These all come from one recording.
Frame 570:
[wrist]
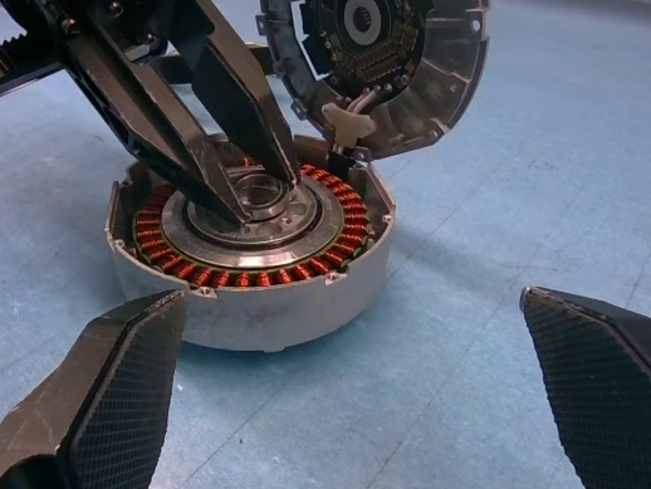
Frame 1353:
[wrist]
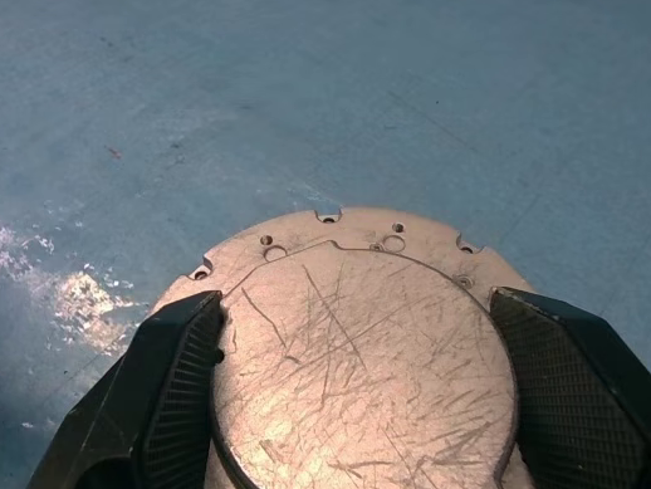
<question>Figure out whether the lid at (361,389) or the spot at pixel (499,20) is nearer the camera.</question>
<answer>the lid at (361,389)</answer>
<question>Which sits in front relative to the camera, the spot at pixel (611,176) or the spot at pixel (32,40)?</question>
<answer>the spot at pixel (611,176)</answer>
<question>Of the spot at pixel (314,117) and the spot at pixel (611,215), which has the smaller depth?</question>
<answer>the spot at pixel (611,215)</answer>
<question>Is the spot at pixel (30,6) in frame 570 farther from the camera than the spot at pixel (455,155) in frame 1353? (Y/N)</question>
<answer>N</answer>
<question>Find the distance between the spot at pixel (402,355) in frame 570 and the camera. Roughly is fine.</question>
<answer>162 mm</answer>
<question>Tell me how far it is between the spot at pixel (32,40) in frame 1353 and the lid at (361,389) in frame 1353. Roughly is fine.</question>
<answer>262 mm</answer>
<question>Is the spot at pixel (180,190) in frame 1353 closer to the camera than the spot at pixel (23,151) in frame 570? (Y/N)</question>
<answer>Y</answer>
